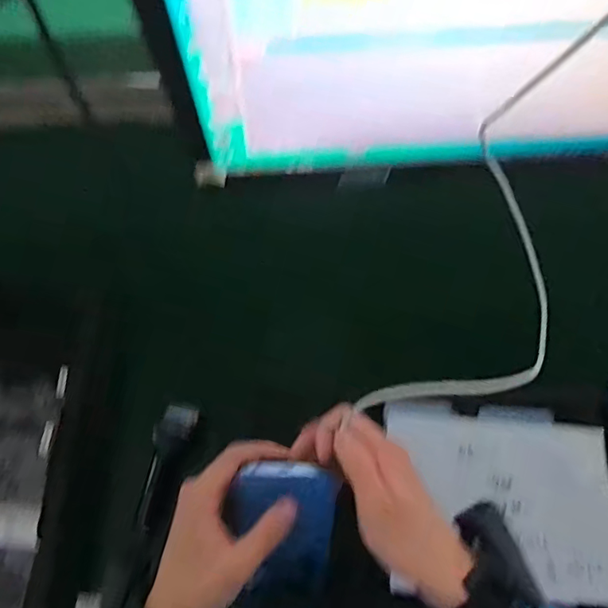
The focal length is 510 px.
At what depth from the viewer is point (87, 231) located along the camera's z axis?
787mm

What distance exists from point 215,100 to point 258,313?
0.536m

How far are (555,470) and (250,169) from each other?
16.27 inches

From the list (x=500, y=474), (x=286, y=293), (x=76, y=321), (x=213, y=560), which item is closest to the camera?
(x=213, y=560)

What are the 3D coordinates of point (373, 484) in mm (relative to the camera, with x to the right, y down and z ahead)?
(46, 124, 377)

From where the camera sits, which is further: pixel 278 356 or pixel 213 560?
pixel 278 356

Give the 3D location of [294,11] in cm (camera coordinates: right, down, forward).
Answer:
(-0.5, -13.9, 23.1)

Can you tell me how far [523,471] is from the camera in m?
0.535

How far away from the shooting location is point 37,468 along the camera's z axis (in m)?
0.664

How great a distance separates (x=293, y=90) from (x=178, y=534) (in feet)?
1.075

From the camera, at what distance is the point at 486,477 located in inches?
20.94

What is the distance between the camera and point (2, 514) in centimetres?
64.7

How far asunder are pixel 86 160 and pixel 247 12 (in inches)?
25.31

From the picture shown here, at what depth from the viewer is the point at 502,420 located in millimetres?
556

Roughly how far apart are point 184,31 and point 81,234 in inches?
24.49

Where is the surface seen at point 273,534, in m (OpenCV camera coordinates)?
(-0.025, 0.168, 0.396)

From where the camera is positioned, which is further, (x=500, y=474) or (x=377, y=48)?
(x=500, y=474)

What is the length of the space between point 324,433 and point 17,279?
0.586 m

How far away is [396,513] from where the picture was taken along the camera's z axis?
37.1 centimetres

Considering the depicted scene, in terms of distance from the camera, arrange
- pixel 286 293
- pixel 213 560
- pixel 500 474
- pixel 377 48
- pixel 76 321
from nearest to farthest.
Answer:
pixel 377 48 → pixel 213 560 → pixel 500 474 → pixel 76 321 → pixel 286 293

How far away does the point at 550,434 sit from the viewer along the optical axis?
0.552 meters

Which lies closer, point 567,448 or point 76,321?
point 567,448

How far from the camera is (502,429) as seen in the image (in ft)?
1.809
